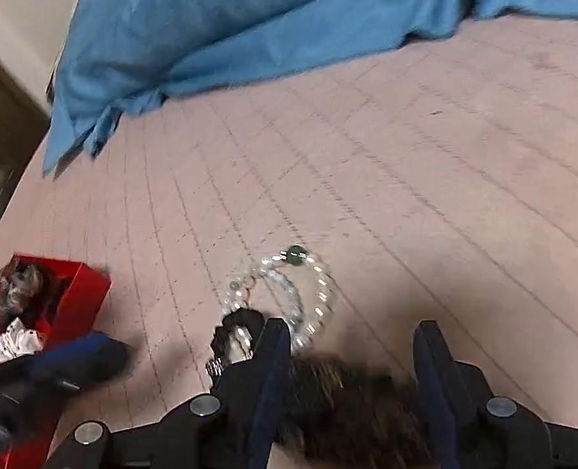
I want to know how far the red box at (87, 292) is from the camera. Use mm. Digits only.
316

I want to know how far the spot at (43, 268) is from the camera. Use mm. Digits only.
381

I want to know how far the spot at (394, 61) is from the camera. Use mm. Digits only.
301

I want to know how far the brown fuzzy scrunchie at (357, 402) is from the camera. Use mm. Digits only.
132

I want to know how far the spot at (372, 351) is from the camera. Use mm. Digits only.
180

